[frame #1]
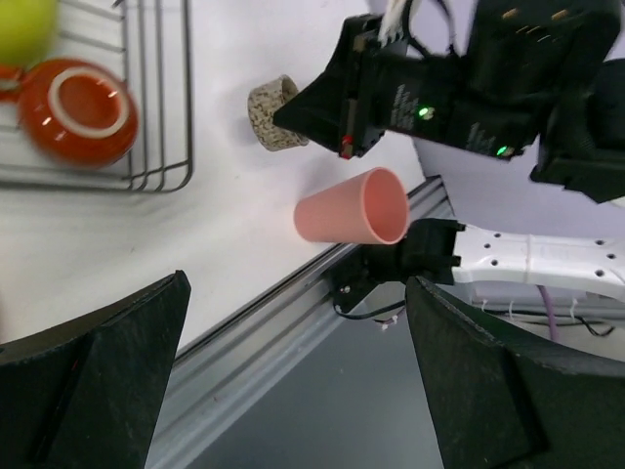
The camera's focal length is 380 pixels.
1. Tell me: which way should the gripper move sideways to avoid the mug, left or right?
right
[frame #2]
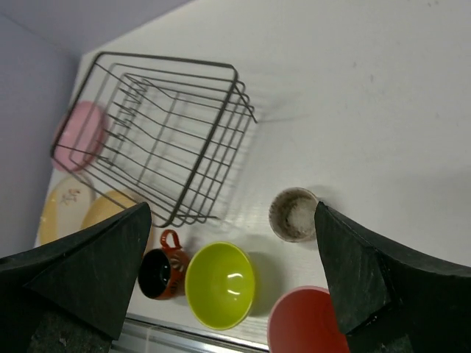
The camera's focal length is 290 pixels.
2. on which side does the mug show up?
left
